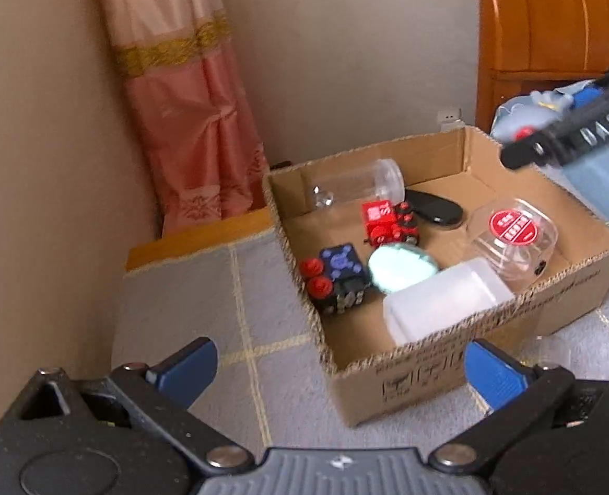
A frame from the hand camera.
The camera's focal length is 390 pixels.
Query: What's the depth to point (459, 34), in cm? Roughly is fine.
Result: 97
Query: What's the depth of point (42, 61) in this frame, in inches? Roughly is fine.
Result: 14
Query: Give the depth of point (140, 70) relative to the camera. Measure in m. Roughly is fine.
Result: 0.61
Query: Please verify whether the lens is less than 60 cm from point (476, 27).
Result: No.
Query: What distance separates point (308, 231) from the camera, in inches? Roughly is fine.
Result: 16
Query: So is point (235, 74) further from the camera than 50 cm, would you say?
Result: Yes.
